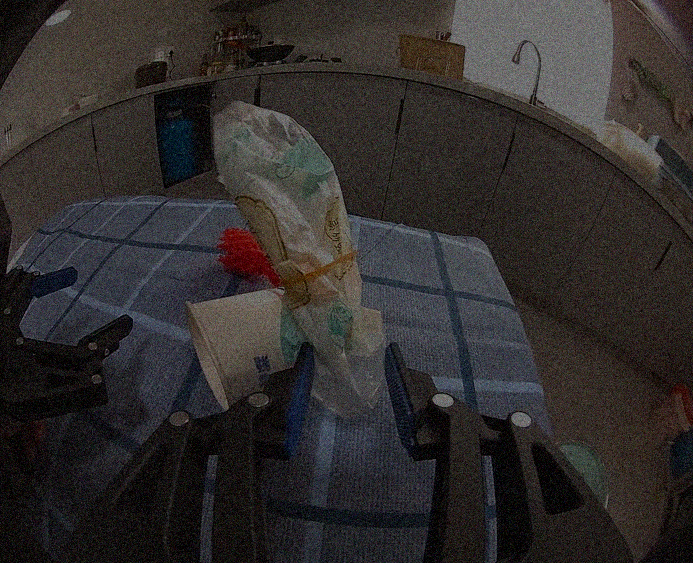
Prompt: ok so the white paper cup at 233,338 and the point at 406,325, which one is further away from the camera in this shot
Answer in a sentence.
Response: When the white paper cup at 233,338 and the point at 406,325 are compared by camera distance, the farther is the point at 406,325.

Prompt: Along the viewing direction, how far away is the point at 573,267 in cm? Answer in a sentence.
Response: The z-distance from the camera to the point at 573,267 is 78.5 cm.

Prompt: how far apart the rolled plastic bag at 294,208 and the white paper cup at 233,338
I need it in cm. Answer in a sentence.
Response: The distance separating the rolled plastic bag at 294,208 and the white paper cup at 233,338 is roughly 6.1 cm.

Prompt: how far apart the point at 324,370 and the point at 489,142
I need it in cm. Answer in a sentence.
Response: A string stretched from the point at 324,370 to the point at 489,142 would measure 98.0 cm.

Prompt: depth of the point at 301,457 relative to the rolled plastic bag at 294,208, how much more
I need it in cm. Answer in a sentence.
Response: The distance from the camera to the point at 301,457 exceeds that to the rolled plastic bag at 294,208 by 4.2 cm.

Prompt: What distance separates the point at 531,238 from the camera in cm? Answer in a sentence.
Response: The depth of the point at 531,238 is 84.6 cm.

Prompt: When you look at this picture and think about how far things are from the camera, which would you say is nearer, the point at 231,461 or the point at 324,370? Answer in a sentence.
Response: In this photo, of the point at 231,461 and the point at 324,370, the one closer to the camera is the point at 231,461.

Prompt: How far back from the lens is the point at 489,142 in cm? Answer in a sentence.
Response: The range from the camera to the point at 489,142 is 75.1 cm.

